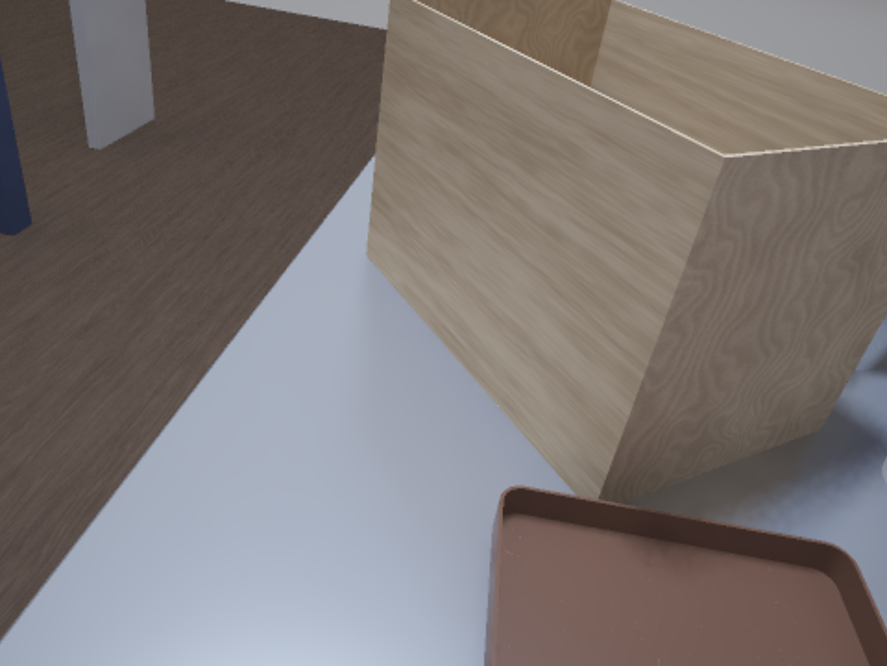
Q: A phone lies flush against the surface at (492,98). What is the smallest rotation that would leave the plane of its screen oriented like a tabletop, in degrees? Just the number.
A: 90
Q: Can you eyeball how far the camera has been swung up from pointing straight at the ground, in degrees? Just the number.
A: 56
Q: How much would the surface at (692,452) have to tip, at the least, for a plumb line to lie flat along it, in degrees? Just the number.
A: 0
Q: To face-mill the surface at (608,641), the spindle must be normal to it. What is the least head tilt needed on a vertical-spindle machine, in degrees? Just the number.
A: 0
